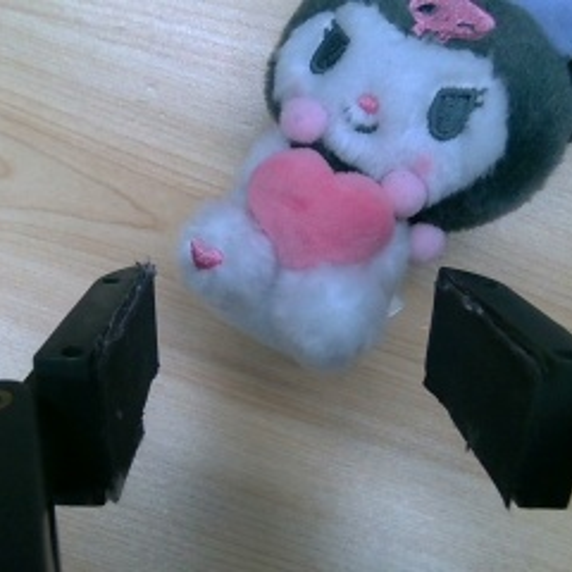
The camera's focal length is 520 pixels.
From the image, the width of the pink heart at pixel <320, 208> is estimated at 2.4 centimeters.
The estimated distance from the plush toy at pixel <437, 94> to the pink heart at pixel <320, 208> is 3.6 centimeters.
